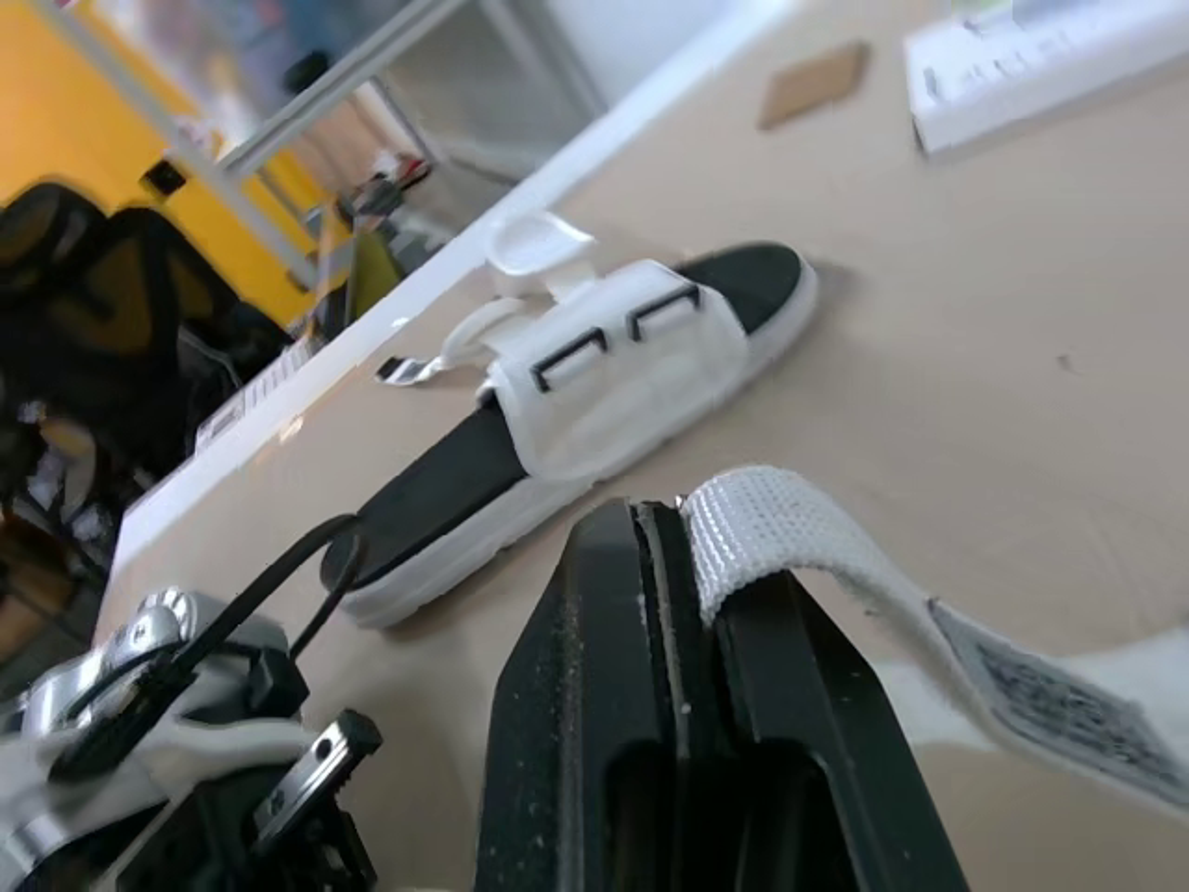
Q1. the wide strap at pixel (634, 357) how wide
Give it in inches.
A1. I'd put it at 2.5 inches.

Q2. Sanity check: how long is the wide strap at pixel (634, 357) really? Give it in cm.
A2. Approximately 9.0 centimeters.

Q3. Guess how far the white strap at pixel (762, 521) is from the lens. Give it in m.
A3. I'd say 0.072 meters.

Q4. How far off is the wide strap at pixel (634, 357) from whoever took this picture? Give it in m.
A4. 0.258 meters.

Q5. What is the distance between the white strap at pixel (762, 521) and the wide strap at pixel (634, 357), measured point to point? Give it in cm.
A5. That's roughly 19.0 centimeters.

